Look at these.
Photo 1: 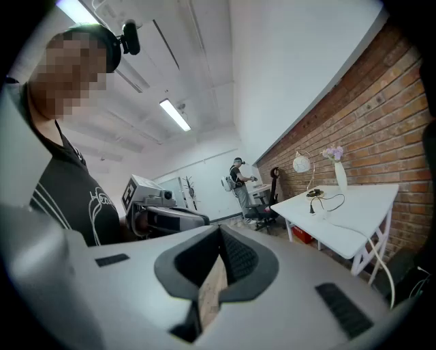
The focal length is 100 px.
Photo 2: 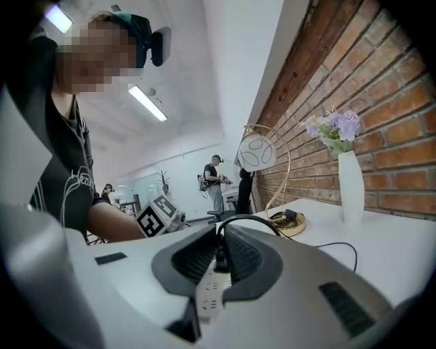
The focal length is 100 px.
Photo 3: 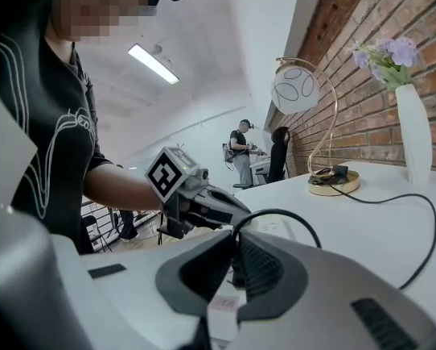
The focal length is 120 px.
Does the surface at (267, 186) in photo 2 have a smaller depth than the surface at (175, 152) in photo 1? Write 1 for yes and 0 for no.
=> 1
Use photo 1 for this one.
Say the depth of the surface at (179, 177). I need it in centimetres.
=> 362 cm
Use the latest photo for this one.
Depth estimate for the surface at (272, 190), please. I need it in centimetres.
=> 43 cm
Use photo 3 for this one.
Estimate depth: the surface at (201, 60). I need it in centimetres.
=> 208 cm
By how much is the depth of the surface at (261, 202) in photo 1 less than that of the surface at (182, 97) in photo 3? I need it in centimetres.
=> 88 cm
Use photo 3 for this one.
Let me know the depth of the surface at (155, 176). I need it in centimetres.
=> 19 cm
